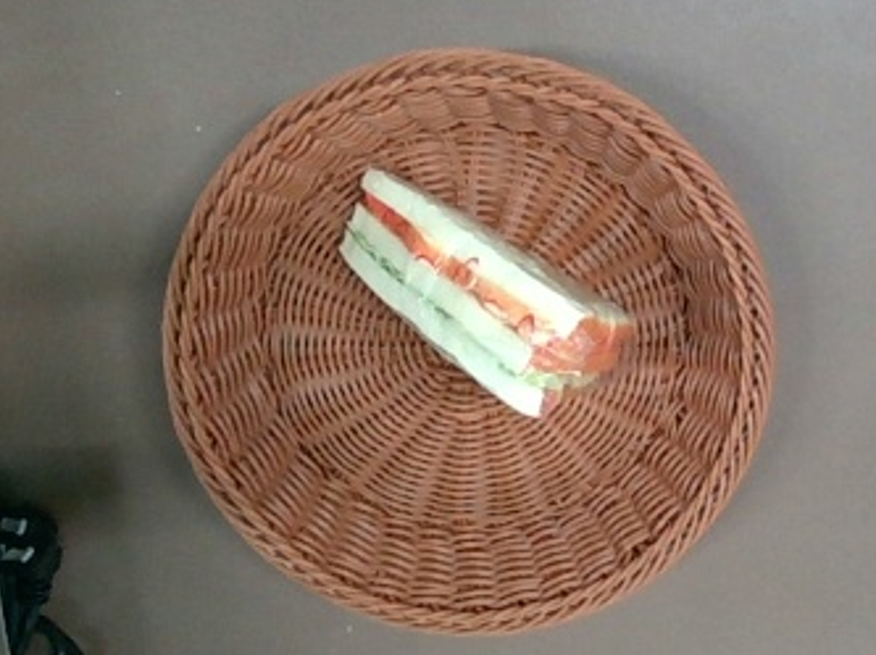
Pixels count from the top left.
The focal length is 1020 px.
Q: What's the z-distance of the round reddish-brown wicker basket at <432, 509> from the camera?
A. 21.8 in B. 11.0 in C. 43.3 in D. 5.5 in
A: A
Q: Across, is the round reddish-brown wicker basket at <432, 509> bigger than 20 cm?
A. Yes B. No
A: A
